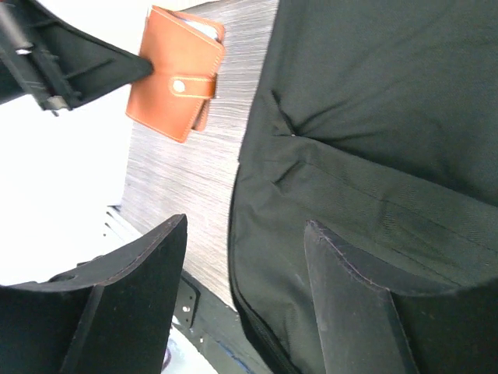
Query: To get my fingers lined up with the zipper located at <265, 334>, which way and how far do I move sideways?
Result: Right by 0.02 metres.
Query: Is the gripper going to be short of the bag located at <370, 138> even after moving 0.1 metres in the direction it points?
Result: No.
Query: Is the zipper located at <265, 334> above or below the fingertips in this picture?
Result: Below.
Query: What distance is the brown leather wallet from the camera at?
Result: Around 0.28 metres.
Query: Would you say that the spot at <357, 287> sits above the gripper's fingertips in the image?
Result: No.
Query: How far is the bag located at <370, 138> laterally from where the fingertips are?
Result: Right by 0.09 metres.
